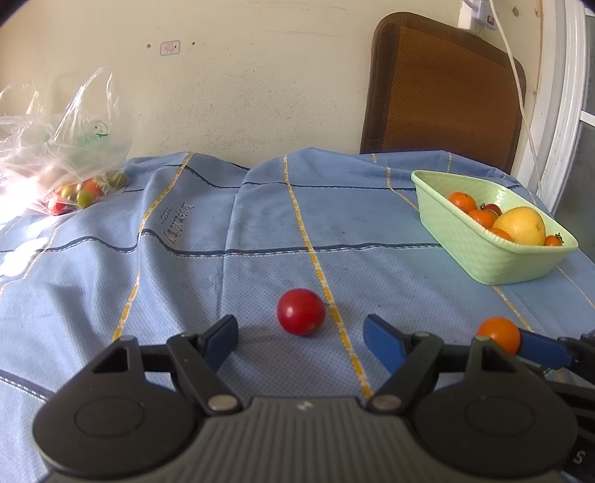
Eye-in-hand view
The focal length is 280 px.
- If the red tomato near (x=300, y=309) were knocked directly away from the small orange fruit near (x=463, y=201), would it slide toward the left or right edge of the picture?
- left
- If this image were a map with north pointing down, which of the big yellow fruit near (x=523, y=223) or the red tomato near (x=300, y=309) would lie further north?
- the red tomato
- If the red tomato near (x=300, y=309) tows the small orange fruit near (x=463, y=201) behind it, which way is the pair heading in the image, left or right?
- left
